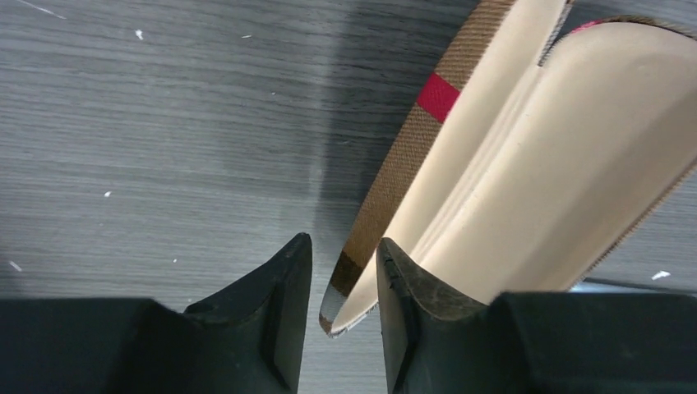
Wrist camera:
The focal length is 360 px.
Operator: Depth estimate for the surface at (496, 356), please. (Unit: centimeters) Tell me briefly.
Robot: Relative to the camera, the surface at (496, 356) sits at a depth of 4.2 cm.
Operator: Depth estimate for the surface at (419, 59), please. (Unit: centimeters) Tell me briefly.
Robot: Relative to the camera, the surface at (419, 59) sits at a depth of 13.7 cm.
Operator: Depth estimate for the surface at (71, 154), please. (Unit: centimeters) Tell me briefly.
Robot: Relative to the camera, the surface at (71, 154) sits at a depth of 14.5 cm.
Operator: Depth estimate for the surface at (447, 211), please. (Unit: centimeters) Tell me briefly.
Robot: Relative to the camera, the surface at (447, 211) sits at a depth of 17.1 cm.
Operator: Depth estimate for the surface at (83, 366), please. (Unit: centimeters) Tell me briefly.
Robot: Relative to the camera, the surface at (83, 366) sits at a depth of 3.0 cm.
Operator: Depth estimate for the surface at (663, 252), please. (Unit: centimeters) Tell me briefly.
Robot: Relative to the camera, the surface at (663, 252) sits at a depth of 21.2 cm.
